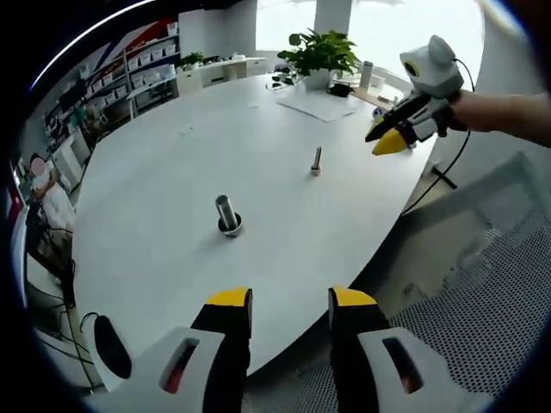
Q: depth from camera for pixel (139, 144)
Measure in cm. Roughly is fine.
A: 45 centimetres.
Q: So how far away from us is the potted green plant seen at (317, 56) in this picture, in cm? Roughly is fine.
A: 64 centimetres.
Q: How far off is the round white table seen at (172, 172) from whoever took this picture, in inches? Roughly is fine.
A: 14 inches.
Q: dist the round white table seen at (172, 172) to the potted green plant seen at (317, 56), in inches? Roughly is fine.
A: 33 inches.
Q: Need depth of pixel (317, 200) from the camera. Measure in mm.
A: 313 millimetres.
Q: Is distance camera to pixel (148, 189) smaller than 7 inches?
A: No.
